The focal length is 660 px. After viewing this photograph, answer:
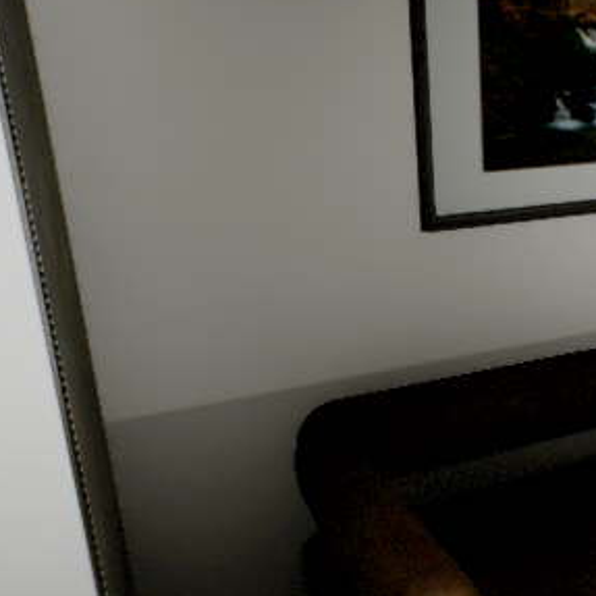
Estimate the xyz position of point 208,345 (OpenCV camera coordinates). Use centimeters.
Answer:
(-22, 13, 180)

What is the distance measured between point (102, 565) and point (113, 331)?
26.9 inches

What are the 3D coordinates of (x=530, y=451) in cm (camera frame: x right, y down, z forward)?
(78, 52, 211)

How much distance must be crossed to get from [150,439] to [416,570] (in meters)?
0.94

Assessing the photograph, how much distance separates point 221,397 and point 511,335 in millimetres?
907

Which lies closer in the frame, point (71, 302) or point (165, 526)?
point (71, 302)

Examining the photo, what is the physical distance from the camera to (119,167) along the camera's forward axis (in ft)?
5.50

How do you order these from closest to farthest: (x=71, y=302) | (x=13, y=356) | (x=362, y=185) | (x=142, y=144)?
(x=13, y=356)
(x=71, y=302)
(x=142, y=144)
(x=362, y=185)

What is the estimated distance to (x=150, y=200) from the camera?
1705 mm

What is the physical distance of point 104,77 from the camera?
1636 millimetres

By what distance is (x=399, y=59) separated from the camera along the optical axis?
1.78 m

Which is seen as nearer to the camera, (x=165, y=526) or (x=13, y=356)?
(x=13, y=356)

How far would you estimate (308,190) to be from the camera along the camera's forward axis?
1.79m

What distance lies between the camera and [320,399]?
1903 millimetres

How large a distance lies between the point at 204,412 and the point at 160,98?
0.80m

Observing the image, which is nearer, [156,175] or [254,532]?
[156,175]

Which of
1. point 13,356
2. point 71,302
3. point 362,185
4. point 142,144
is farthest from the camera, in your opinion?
point 362,185

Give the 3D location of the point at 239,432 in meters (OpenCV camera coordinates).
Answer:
(-0.15, 0.38, 1.86)

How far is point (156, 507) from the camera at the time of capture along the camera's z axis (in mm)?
1846

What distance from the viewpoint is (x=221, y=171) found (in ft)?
5.68

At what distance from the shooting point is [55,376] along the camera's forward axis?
3.51 ft

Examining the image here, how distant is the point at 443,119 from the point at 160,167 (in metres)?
0.77
